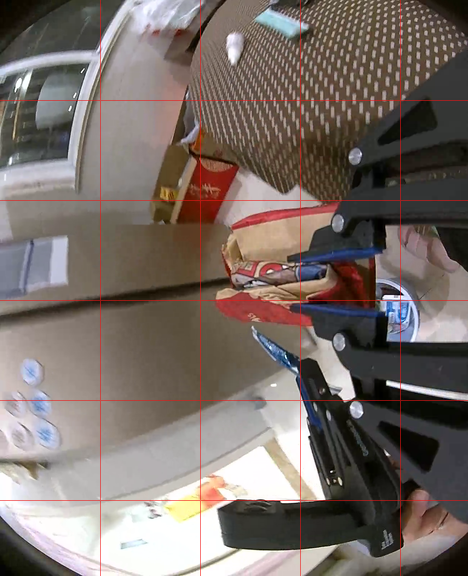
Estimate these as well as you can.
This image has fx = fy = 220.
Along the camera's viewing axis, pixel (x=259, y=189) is 43.5 inches out.
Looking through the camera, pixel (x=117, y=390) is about 18.9 inches away.
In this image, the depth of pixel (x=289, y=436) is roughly 45.2 inches.
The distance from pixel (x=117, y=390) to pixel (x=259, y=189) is 43.3 inches.
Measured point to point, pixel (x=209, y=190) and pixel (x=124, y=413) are 47.2 inches apart.
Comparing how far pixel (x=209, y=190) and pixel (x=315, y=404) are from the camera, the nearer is pixel (x=315, y=404).
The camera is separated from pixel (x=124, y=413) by 17.7 inches.
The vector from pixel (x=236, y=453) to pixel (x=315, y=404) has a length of 50.6 inches.
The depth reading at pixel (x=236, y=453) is 41.7 inches.
